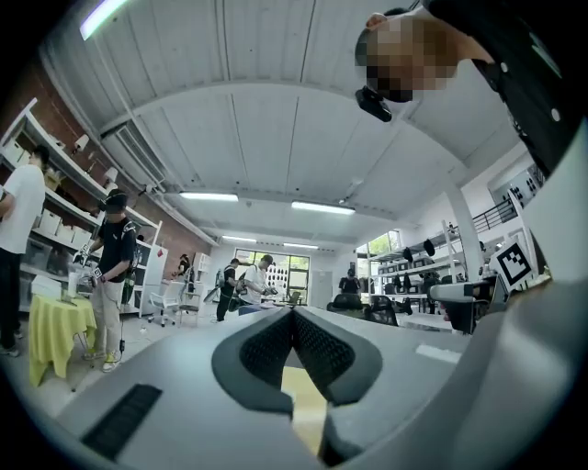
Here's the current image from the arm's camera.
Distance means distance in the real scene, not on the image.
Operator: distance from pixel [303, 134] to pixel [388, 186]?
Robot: 1.80 m
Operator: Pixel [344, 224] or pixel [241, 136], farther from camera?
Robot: Pixel [344, 224]
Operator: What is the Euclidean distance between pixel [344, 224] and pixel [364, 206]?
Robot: 1.03 m
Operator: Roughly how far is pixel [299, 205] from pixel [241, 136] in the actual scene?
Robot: 1.44 m
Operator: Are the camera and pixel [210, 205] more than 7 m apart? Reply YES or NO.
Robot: NO
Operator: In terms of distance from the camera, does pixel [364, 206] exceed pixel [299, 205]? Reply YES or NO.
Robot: YES
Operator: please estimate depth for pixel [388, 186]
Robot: 2.21 m
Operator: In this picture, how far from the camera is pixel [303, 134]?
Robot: 1.55 m
